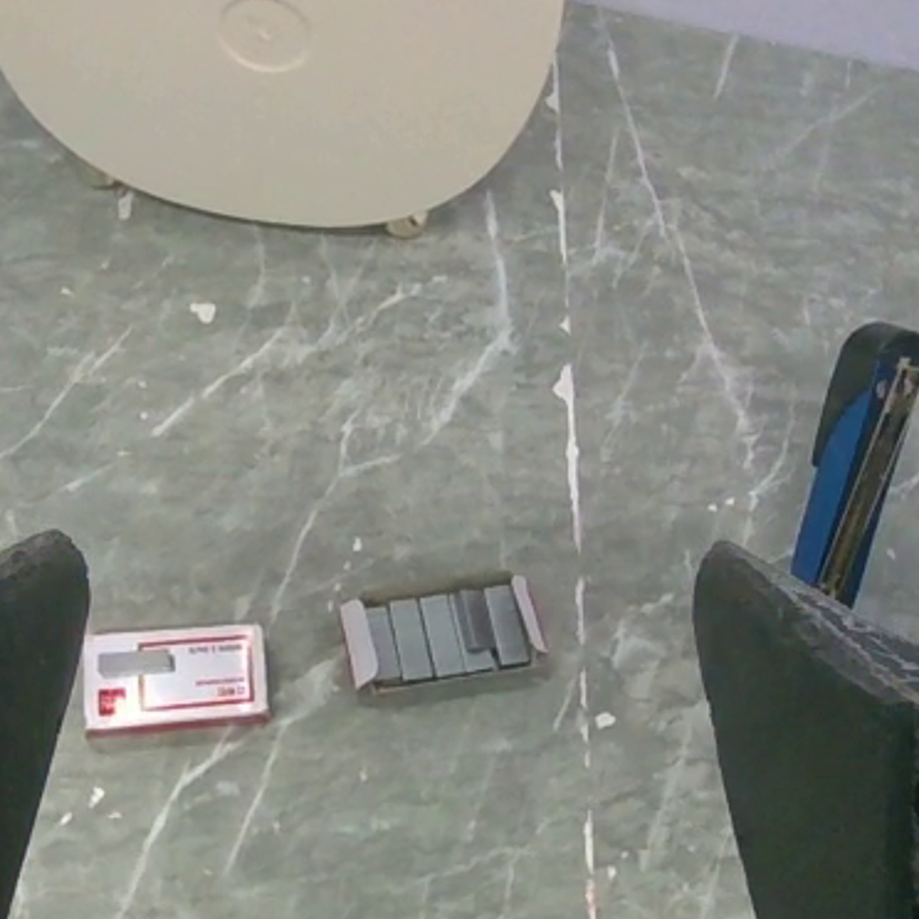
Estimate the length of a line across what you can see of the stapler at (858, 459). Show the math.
Physical span ~ 3.3 cm
Edge pixels: (813, 445), (893, 471)
Span in pixels = sqrt((893 - 813)**2 + (471 - 445)**2) = 84 px
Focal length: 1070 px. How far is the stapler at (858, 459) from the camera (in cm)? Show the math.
Distance from the camera = focal length * physical span / span in pixels = 1070 * 3.3 / 84 = 42.0 cm
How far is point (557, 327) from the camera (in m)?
0.546
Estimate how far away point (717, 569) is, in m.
0.139
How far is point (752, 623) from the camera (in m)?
0.123
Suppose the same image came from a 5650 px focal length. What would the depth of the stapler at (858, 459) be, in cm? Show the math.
Distance from the camera = focal length * physical span / span in pixels = 5650 * 3.3 / 84 = 222.0 cm
